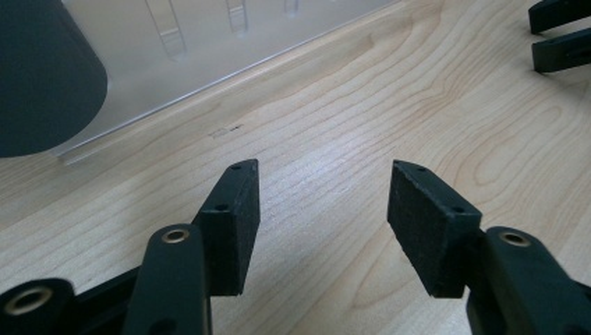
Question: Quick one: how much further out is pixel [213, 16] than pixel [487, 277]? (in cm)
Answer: about 8.9 centimetres

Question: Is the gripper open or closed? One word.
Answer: Open

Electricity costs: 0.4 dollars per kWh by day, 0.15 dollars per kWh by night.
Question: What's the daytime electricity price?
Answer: The daytime price is 0.4 dollars per kWh.

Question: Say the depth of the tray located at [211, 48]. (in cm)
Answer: about 16.4 centimetres

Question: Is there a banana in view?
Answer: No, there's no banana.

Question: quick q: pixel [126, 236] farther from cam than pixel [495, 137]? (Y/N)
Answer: N

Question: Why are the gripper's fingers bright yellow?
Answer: The gripper's fingers are black, not bright yellow.

